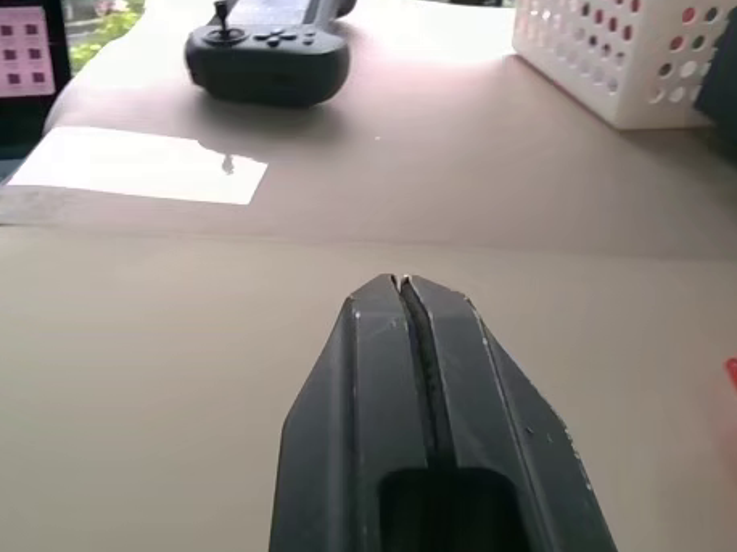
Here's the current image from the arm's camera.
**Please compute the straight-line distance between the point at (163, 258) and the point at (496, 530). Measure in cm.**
Measured in 3D, the distance from the point at (163, 258) to the point at (496, 530) is 21.5 centimeters.

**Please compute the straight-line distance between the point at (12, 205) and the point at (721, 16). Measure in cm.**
Measured in 3D, the distance from the point at (12, 205) to the point at (721, 16) is 36.1 centimeters.

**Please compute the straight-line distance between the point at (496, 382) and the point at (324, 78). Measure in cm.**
Measured in 3D, the distance from the point at (496, 382) to the point at (324, 78) is 29.5 centimeters.

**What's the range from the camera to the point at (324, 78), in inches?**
In this image, the depth of the point at (324, 78) is roughly 13.3 inches.

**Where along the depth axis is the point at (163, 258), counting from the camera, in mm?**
In camera coordinates, the point at (163, 258) has a depth of 253 millimeters.

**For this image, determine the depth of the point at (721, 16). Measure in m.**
The distance between the lens and the point at (721, 16) is 0.333 meters.

